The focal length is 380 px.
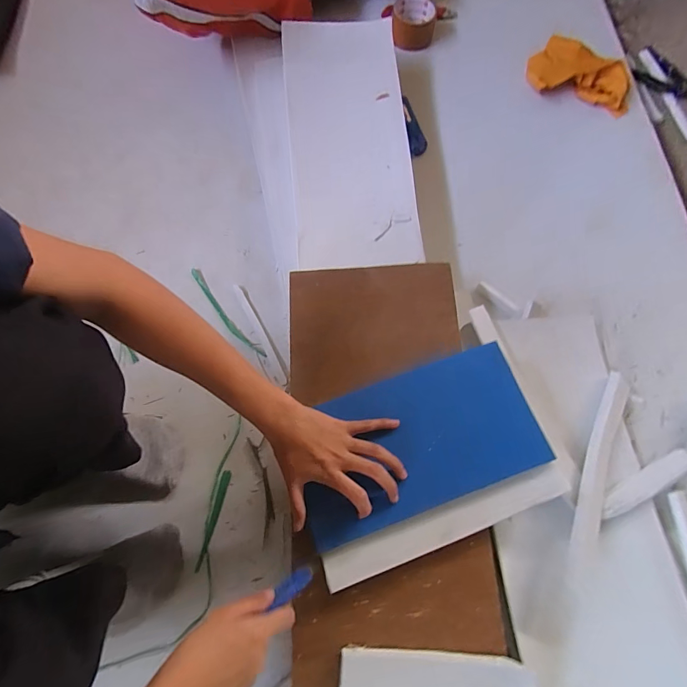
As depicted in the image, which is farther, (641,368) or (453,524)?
(641,368)

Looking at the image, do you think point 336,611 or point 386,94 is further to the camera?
point 386,94

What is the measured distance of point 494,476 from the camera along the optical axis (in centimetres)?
41.9

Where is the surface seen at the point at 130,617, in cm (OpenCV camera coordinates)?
(-25.2, 32.5, 44.5)

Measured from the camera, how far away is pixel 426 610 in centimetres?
40.2

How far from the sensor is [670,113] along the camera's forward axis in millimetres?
806

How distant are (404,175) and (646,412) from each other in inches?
19.57

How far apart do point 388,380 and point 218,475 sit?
26.2 cm

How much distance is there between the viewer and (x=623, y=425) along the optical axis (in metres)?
0.51

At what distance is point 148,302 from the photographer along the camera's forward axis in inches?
12.06

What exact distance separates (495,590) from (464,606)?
0.123ft

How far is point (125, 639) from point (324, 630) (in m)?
0.24

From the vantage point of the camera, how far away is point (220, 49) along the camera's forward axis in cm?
71.2

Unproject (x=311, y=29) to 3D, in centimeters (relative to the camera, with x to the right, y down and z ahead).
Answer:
(-5.6, -55.0, 65.7)

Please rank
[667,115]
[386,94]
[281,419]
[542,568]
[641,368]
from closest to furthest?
[281,419], [542,568], [641,368], [386,94], [667,115]

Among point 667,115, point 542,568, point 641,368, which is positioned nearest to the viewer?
point 542,568

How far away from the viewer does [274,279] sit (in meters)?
0.60

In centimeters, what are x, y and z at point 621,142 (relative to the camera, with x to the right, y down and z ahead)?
(49.8, -36.0, 67.3)

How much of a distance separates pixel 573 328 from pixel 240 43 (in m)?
0.76

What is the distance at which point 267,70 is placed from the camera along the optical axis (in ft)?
2.22

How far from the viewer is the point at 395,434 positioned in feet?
1.44

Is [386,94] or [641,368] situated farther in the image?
[386,94]

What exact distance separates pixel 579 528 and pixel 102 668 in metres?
0.57
